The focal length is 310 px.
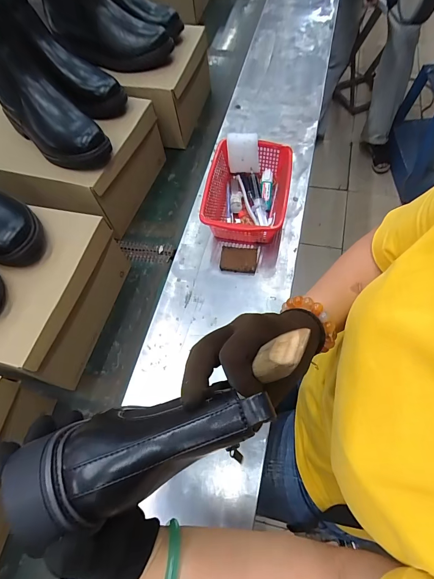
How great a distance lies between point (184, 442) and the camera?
0.19 meters

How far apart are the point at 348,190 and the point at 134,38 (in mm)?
1306

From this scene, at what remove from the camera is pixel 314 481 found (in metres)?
0.39

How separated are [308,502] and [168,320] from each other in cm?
35.4

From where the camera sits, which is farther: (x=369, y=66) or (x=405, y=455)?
(x=369, y=66)

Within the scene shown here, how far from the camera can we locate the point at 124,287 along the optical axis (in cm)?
60.7

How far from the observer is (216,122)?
88.4 cm

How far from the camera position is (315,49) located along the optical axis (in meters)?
0.96

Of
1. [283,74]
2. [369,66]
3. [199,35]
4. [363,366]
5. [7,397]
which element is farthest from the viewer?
[369,66]

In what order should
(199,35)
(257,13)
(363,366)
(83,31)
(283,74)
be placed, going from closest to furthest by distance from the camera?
(363,366) → (83,31) → (199,35) → (283,74) → (257,13)

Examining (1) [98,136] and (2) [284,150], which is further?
(2) [284,150]

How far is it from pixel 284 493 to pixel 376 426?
0.32m

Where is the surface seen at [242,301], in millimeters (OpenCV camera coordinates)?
(47, 27, 541)

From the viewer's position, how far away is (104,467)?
18.6 centimetres

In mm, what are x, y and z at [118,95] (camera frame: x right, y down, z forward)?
(-182, -358, 639)

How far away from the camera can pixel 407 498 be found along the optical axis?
6.63 inches

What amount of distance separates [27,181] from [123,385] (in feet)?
1.30

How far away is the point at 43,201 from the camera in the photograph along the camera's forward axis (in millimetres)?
595

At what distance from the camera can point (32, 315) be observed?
0.51m

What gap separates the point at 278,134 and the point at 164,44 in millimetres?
294

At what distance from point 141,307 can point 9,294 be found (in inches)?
7.59

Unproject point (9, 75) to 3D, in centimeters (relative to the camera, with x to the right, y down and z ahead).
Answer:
(-32.2, -32.8, 55.0)
